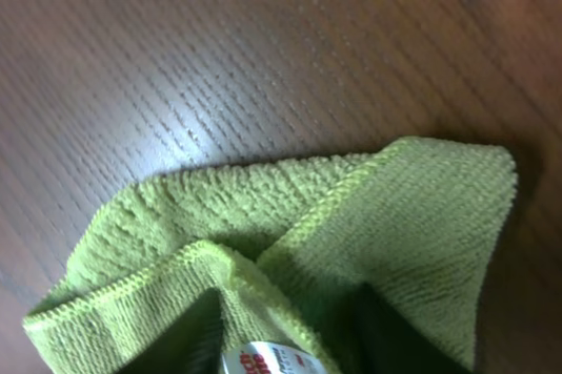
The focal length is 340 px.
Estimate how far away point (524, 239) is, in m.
0.096
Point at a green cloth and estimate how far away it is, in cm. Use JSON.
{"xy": [287, 230], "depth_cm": 10.3}
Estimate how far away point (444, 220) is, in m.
0.087
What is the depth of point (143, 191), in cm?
11.2
